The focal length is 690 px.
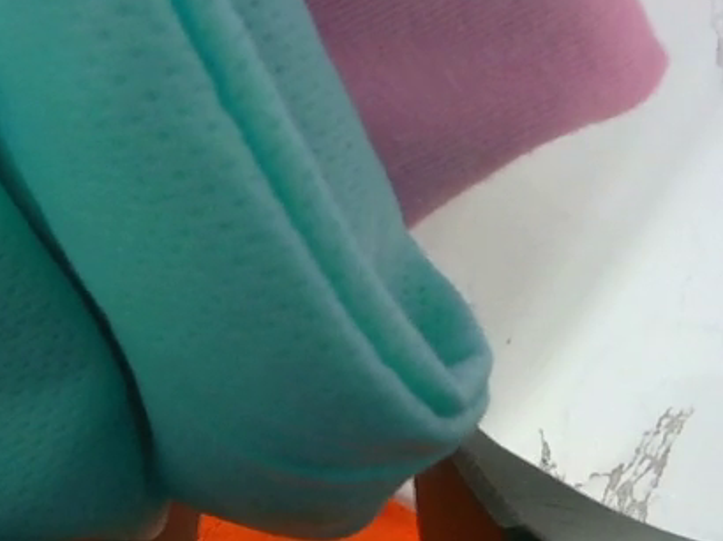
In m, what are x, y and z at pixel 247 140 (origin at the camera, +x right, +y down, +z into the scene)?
(-0.008, -0.009, 0.049)

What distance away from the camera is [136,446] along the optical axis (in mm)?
65

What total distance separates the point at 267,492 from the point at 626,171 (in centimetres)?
14.2

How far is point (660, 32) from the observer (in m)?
0.169

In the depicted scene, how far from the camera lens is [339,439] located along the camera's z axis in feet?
0.194

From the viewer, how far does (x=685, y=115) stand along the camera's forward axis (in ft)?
0.589

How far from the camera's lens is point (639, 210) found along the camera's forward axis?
0.600ft

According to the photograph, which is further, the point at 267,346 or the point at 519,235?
the point at 519,235

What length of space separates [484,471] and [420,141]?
5.1 cm

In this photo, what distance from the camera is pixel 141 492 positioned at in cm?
7.1

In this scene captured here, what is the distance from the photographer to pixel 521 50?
0.069 m

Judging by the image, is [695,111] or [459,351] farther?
[695,111]

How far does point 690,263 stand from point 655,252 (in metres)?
0.014

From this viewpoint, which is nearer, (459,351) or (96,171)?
(96,171)

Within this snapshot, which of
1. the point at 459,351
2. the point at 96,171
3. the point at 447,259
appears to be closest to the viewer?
the point at 96,171

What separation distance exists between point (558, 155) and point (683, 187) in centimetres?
4.2

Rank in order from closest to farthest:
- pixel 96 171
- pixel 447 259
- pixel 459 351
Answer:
1. pixel 96 171
2. pixel 459 351
3. pixel 447 259

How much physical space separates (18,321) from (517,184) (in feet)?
0.431

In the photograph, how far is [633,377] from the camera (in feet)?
0.664

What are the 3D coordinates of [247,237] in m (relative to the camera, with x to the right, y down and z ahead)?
(-0.008, -0.002, 0.049)

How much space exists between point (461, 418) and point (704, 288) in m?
0.164

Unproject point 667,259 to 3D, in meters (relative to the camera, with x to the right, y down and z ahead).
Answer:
(0.082, -0.003, 0.193)

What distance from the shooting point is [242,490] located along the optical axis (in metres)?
0.067
